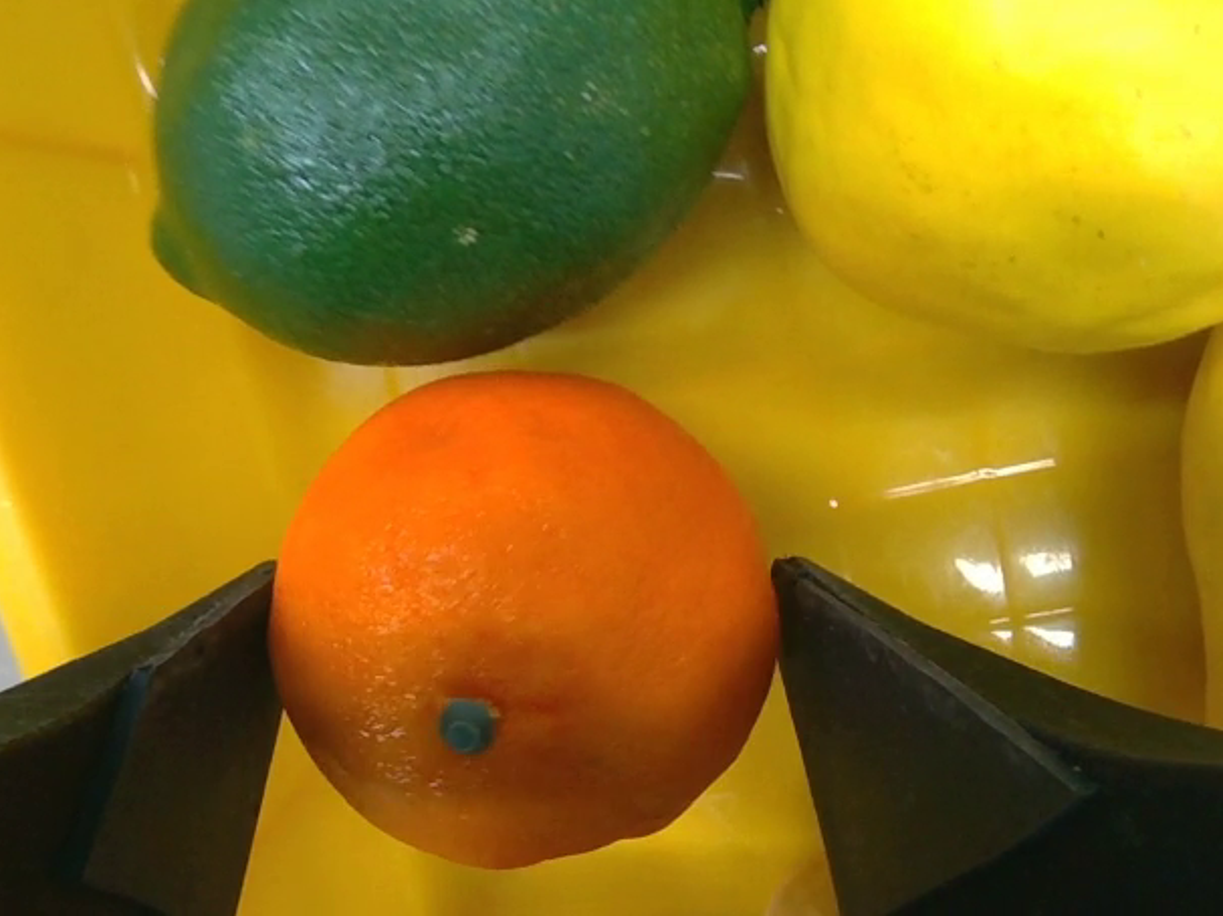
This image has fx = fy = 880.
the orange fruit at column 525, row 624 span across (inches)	3
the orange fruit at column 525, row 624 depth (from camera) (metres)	0.11
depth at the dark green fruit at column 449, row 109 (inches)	4
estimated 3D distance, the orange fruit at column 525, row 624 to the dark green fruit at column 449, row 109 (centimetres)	6
